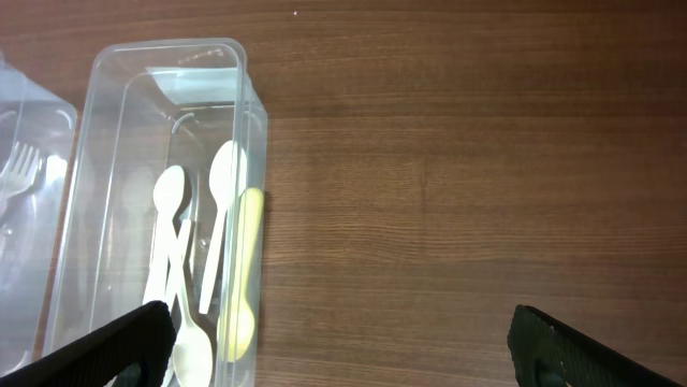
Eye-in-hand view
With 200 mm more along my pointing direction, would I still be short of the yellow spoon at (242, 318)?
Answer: Nope.
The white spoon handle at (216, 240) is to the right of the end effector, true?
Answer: Nope.
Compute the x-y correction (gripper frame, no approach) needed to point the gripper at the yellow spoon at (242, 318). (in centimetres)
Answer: 9.0 cm left, 16.4 cm down.
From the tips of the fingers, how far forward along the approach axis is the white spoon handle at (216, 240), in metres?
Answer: Around 0.222 m.
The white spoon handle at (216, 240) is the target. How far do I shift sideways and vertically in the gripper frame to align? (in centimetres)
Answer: 12.5 cm left, 11.5 cm down.
